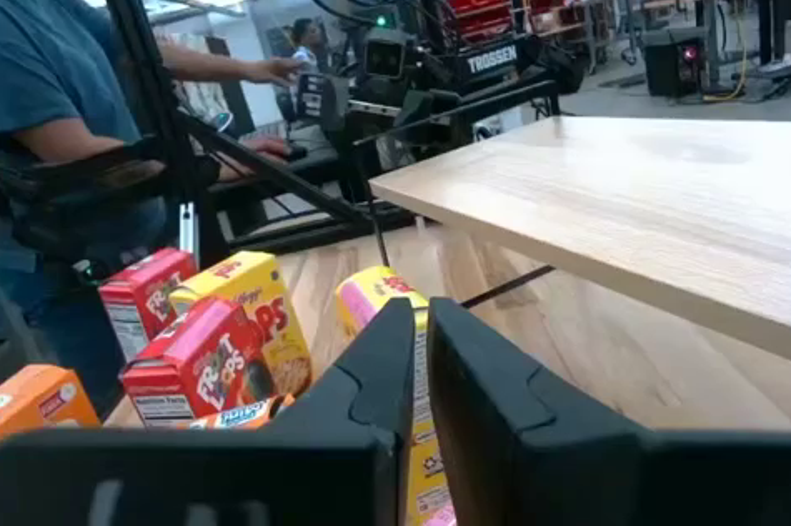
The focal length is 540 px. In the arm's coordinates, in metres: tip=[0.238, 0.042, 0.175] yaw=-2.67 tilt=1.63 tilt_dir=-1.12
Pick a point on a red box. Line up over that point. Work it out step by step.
Red box: pixel (198, 375)
Where the gripper would land: (468, 504)
Offset right in the image: about -0.132 m
Offset up in the image: about 0.167 m
Image right, in the arm's axes = (cos(yaw), sin(yaw)) = (cos(-2.67), sin(-2.67)) = (-0.891, -0.454)
Image up, in the arm's axes = (-sin(yaw), cos(yaw)) = (0.454, -0.891)
Move = offset right * image right + offset up * image up = -0.132 * (-0.891, -0.454) + 0.167 * (0.454, -0.891) = (0.193, -0.089) m
Target = tip + move = (0.238, 0.042) + (0.193, -0.089) = (0.431, -0.047) m
Distance to move = sqrt(0.193^2 + (-0.089)^2) = 0.213 m
Lined up already (within 0.02 m)? 0.213 >= 0.02, so no
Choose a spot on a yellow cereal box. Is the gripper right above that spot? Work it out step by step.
Yellow cereal box: pixel (242, 278)
Where the gripper would land: (468, 504)
Offset right in the image: about -0.127 m
Offset up in the image: about 0.273 m
Image right, in the arm's axes = (cos(yaw), sin(yaw)) = (cos(-2.67), sin(-2.67)) = (-0.891, -0.454)
Image up, in the arm's axes = (-sin(yaw), cos(yaw)) = (0.454, -0.891)
Move = offset right * image right + offset up * image up = -0.127 * (-0.891, -0.454) + 0.273 * (0.454, -0.891) = (0.237, -0.186) m
Target = tip + move = (0.238, 0.042) + (0.237, -0.186) = (0.475, -0.144) m
Distance to move = sqrt(0.237^2 + (-0.186)^2) = 0.301 m
Lined up (within 0.02 m)? 0.301 >= 0.02, so no
